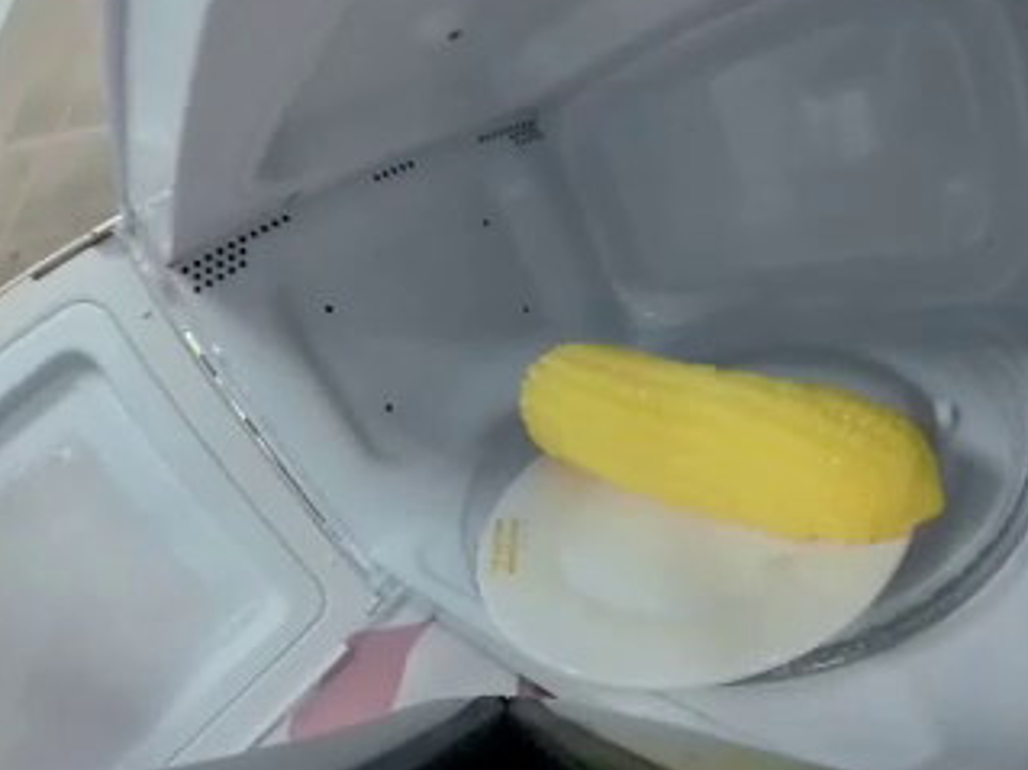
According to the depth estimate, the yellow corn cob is 12 cm from the camera.
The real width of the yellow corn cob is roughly 4 cm.
